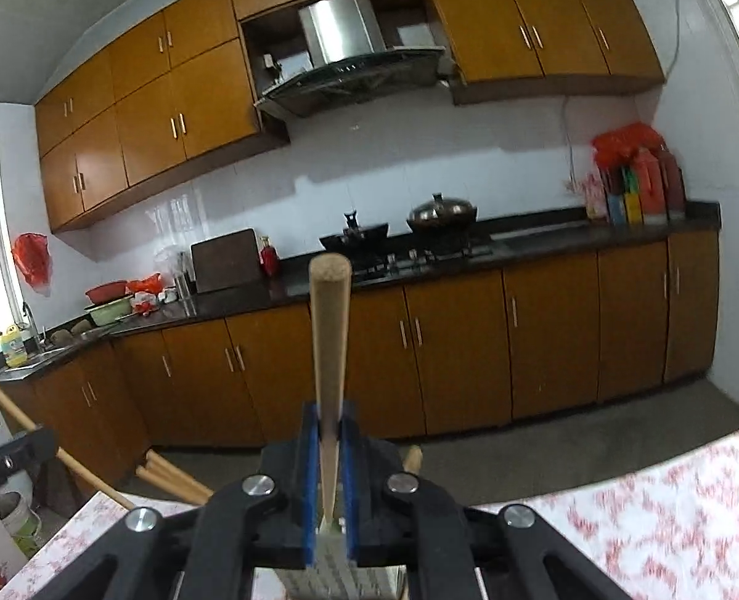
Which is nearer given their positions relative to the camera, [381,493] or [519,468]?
[381,493]

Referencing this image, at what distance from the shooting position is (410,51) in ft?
4.22

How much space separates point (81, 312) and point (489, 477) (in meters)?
2.58

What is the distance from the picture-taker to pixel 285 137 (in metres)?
1.82

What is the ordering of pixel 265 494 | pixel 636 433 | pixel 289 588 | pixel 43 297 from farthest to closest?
pixel 43 297, pixel 636 433, pixel 289 588, pixel 265 494

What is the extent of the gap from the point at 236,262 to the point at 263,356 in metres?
0.70

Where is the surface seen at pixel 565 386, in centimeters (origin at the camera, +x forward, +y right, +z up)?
(144.0, 84.9, -35.5)

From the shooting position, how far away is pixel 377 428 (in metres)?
1.59

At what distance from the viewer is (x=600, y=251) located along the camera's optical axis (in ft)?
4.22

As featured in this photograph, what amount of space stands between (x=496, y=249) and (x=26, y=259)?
252.1 centimetres

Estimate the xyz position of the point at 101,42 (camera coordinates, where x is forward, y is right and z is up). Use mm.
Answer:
(1434, -1529, 1591)

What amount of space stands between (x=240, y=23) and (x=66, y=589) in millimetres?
2007

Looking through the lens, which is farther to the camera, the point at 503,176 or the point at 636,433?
the point at 503,176

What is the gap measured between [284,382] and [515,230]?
136.0 cm

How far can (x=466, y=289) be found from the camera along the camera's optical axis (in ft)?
4.58

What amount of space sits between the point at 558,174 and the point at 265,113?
4.919ft

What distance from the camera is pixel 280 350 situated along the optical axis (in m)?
1.54

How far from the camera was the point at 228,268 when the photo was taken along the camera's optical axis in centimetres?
201.7

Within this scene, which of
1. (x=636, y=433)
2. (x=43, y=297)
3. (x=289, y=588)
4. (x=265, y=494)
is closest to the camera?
(x=265, y=494)

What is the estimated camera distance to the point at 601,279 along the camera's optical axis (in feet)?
4.30

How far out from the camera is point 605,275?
1304 millimetres

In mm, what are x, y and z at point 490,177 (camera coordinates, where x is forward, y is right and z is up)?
(1805, 627, 629)

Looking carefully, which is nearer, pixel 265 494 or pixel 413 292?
pixel 265 494
